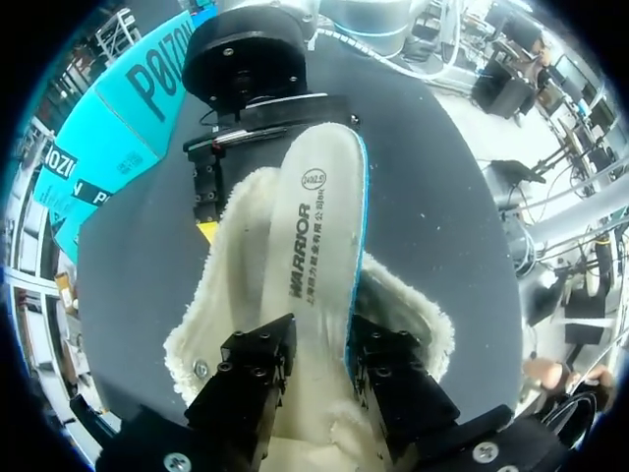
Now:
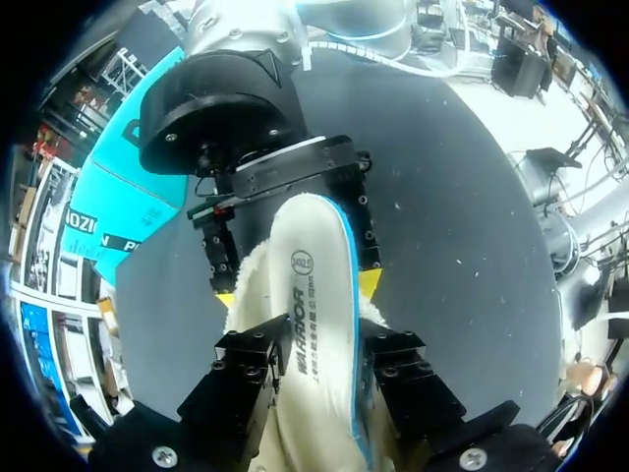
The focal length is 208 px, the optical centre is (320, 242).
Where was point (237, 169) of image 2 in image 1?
[246, 107]
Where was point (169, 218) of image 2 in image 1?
[148, 168]
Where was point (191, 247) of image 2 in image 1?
[169, 192]
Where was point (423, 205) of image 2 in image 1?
[393, 169]
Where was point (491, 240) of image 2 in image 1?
[452, 206]
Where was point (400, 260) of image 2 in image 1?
[372, 209]
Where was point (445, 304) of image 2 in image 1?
[412, 251]
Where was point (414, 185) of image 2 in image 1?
[387, 153]
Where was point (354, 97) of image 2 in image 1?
[342, 81]
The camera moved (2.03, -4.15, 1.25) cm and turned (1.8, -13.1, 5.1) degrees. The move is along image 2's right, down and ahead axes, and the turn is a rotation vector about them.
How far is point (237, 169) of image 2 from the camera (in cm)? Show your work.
Match in image 1: (246, 107)
Lens distortion: too large to triangulate
Estimated depth ≈ 11.0 cm
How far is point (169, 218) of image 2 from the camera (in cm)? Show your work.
Match in image 1: (148, 168)
Lens distortion: too large to triangulate
Estimated depth ≈ 23.1 cm
